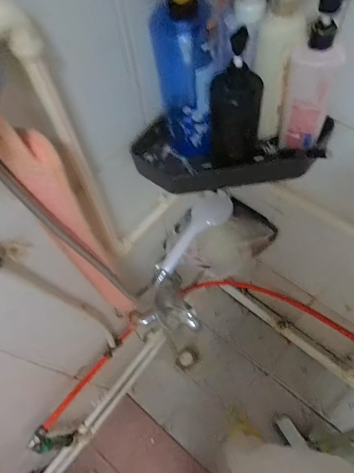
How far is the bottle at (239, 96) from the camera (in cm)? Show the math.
Edge pixels: (240, 26), (239, 164)
Real size ≈ 19.2 cm
Apparent size = √((240 − 239)² + (164 − 26)²) = 138 px
Focal length ≈ 350 px
Distance from the camera = focal length × real size ÷ apparent size = 350 × 19.2 ÷ 138 = 48.7 cm
